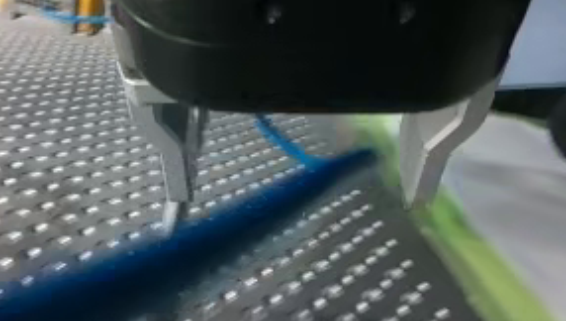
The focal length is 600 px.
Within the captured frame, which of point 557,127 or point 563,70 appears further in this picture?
point 563,70

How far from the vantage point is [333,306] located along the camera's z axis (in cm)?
26.1

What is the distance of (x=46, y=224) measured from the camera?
0.263 meters

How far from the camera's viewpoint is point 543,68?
800 mm

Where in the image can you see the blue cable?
(127, 272)

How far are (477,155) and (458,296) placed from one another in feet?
0.926

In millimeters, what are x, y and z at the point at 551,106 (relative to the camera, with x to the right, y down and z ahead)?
(339, -69, 781)

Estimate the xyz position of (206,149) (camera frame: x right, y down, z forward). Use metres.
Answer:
(-0.050, -0.007, 0.390)

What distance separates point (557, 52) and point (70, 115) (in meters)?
0.693

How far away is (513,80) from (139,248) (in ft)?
2.071

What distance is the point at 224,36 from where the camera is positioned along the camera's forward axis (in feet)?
0.269

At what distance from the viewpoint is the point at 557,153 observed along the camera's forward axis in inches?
27.24

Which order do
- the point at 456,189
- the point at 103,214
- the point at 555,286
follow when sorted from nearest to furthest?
1. the point at 103,214
2. the point at 555,286
3. the point at 456,189

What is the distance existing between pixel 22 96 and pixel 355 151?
24.1 cm

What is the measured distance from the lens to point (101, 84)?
464 millimetres

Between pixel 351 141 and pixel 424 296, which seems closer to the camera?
pixel 424 296

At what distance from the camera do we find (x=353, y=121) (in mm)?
533

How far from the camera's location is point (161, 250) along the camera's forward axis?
10.52 inches
